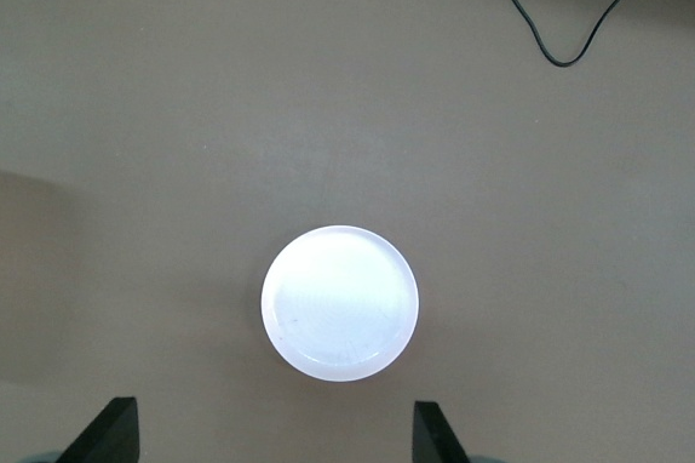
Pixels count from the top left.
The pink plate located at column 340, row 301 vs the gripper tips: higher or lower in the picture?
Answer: higher
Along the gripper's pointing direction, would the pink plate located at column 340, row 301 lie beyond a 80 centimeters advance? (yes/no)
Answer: no
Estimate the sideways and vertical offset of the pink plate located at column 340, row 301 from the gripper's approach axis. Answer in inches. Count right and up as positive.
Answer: (+2.0, -2.3)
